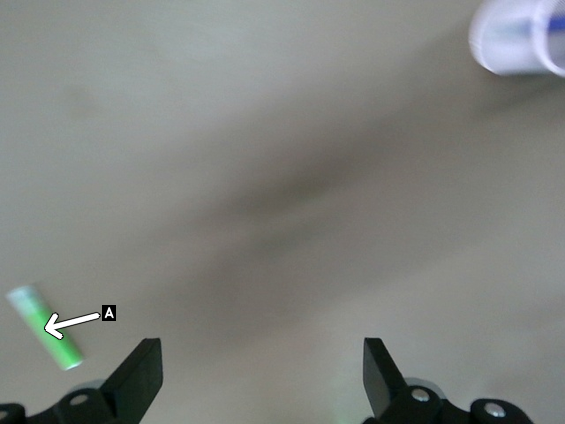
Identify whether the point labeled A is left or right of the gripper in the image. Left.
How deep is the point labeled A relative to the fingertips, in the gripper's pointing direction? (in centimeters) 28.0 centimetres.
